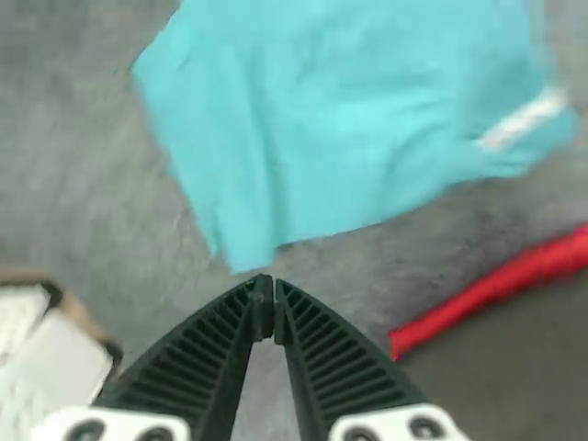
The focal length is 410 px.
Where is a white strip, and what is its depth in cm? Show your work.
Position in the image: (549, 103)
Opposite edges: (485, 150), (563, 92)
Size in the image = sqrt((563 - 485)^2 + (150 - 92)^2) = 97 px
Real size ≈ 5.3 cm
Distance from the camera = focal length * real size / size in the image = 410 * 5.3 / 97 = 22.4 cm
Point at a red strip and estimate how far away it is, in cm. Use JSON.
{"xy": [562, 256], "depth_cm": 25.2}
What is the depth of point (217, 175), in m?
0.23
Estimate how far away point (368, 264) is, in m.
0.26
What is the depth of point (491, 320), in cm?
22.4
